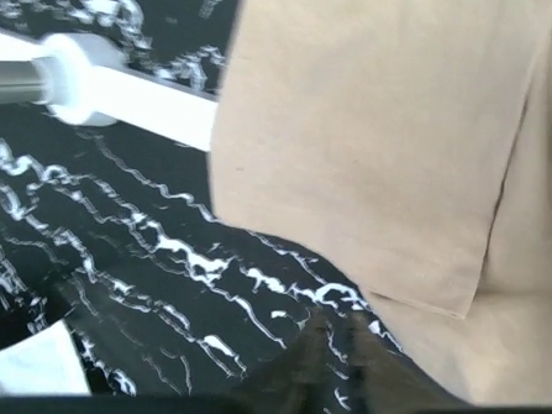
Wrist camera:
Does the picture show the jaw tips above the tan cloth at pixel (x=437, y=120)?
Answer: No.
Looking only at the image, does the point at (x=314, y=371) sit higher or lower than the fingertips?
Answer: Lower.
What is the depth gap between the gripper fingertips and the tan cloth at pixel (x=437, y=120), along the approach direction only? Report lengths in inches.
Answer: Approx. 4.2 inches.
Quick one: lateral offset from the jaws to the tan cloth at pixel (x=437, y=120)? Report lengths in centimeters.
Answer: Right by 4.3 centimeters.
